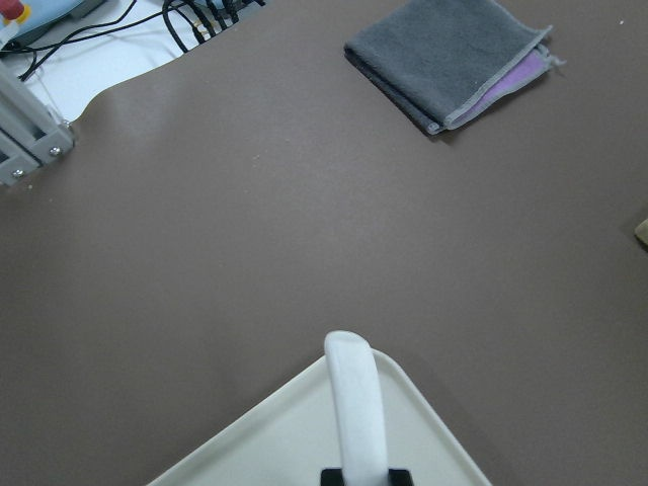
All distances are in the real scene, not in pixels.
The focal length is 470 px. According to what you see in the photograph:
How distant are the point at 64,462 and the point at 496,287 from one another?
295 millimetres

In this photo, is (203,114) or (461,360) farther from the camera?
(203,114)

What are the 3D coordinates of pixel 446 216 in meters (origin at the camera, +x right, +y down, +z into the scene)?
(0.085, -0.018, 0.329)

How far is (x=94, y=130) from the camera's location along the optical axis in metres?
0.395

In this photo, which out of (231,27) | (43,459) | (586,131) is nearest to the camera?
(43,459)

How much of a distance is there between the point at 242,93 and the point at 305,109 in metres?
0.058

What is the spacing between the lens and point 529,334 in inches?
11.43

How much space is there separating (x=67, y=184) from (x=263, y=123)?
6.49 inches

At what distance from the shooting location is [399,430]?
275mm

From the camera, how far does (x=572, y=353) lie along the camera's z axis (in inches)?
11.15

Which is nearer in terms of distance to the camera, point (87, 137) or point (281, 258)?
point (281, 258)

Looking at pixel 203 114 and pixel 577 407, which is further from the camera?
pixel 203 114

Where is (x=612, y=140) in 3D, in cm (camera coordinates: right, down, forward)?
(20.8, -7.4, 33.9)

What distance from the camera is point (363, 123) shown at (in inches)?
14.54

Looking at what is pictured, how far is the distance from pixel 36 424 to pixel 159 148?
0.216 m

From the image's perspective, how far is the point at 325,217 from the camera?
1.113 ft

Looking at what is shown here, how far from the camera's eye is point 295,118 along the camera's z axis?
0.378m

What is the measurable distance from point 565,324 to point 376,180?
0.158m

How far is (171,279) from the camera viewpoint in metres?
0.332

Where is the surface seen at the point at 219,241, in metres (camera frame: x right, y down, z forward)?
(-0.077, 0.000, 0.341)

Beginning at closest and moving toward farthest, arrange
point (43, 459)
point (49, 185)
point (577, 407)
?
point (577, 407) < point (43, 459) < point (49, 185)

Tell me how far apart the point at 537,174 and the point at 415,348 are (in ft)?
0.507

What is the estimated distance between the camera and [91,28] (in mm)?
602
